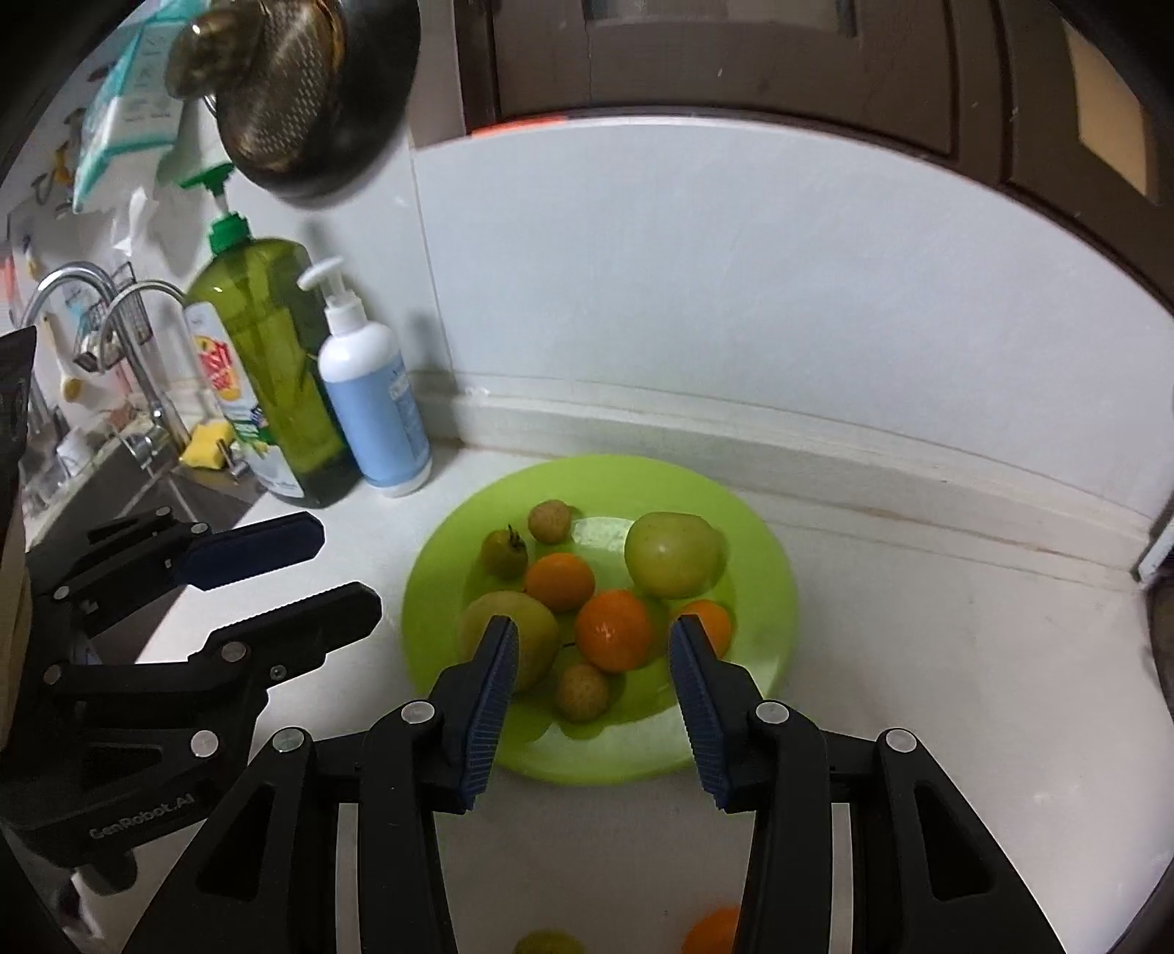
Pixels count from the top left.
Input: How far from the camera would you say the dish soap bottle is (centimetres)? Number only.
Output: 24.3
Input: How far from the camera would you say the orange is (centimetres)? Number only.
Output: 20.1
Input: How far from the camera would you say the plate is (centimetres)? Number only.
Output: 21.4
